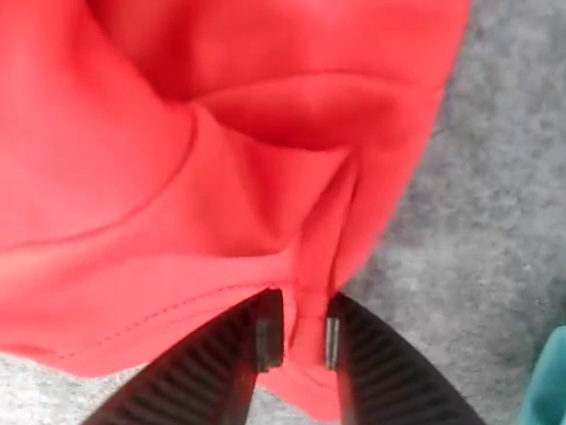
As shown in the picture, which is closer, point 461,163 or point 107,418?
point 107,418

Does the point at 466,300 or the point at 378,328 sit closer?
the point at 378,328

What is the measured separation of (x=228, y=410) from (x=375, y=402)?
0.03 meters

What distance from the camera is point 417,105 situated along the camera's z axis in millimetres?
106

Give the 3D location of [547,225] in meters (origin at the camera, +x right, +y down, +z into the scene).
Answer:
(0.064, 0.003, 0.122)

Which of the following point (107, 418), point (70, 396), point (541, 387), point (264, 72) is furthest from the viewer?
point (70, 396)

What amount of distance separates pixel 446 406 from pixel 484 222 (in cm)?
5.2

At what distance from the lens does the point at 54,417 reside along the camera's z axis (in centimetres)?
19.5

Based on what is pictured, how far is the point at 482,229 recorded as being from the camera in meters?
0.12

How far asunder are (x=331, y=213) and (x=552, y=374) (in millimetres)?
69

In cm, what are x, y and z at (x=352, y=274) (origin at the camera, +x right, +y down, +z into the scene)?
(1.8, 1.6, 13.5)

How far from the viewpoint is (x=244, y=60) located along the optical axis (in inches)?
4.19

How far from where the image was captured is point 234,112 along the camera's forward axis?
4.39 inches

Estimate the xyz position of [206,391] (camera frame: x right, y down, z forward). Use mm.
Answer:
(-14, 33, 95)

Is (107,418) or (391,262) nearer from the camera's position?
(107,418)

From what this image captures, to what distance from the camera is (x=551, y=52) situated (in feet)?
0.33

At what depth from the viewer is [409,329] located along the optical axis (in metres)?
0.15

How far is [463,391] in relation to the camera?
159mm

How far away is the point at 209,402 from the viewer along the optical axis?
92 millimetres

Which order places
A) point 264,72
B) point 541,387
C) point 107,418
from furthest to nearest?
point 541,387 → point 264,72 → point 107,418

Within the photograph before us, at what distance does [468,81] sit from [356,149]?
0.088ft

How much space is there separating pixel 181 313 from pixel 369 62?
3.35 inches

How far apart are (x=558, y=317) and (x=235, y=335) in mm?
90
